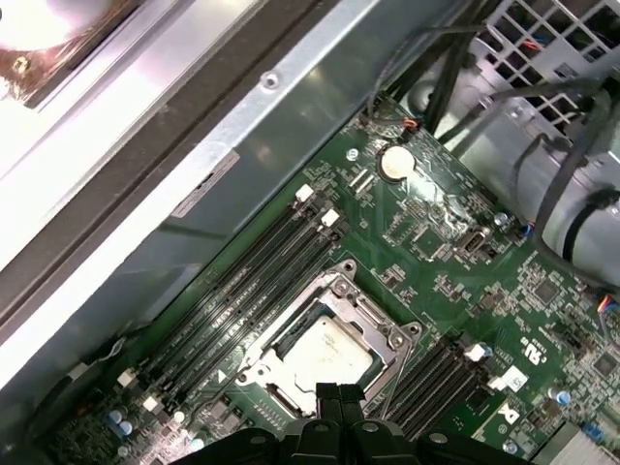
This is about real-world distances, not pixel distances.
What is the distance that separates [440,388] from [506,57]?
207mm

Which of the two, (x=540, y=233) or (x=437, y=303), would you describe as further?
(x=437, y=303)

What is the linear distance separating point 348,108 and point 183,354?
17.6 cm

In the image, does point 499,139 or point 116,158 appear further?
point 499,139

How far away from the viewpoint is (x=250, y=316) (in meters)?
0.233

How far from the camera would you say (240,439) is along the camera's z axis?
99 millimetres

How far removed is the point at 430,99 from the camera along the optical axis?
0.822 ft

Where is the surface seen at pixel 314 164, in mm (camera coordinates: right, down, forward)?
(3, -46, 239)

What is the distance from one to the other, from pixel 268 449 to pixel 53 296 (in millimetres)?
64

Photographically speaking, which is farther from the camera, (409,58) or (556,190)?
(409,58)

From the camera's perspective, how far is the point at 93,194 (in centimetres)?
8.7

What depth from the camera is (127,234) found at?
89mm

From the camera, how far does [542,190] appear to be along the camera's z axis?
253mm

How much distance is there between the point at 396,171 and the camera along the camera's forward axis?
23.4 cm

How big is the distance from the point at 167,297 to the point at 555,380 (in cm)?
24.2

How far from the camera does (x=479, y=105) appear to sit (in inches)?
10.08

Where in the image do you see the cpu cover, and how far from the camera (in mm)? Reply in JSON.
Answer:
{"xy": [377, 323], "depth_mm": 231}

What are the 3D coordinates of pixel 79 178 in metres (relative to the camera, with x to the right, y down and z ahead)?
(-0.158, -0.040, 0.260)
